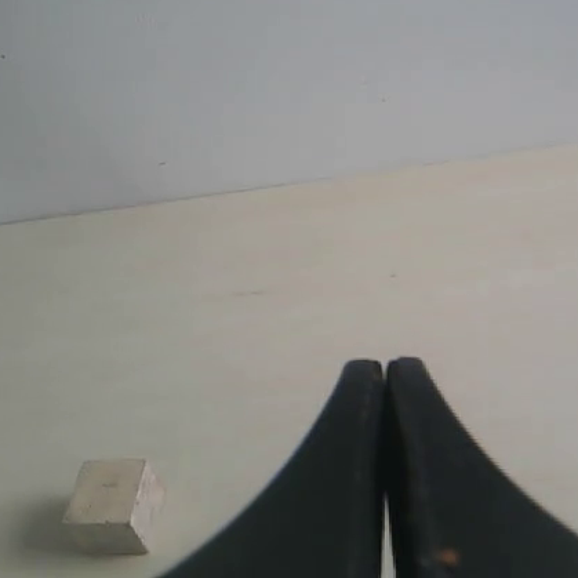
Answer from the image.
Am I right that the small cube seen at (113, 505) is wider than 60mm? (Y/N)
N
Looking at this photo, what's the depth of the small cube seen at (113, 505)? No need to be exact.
Around 0.38m
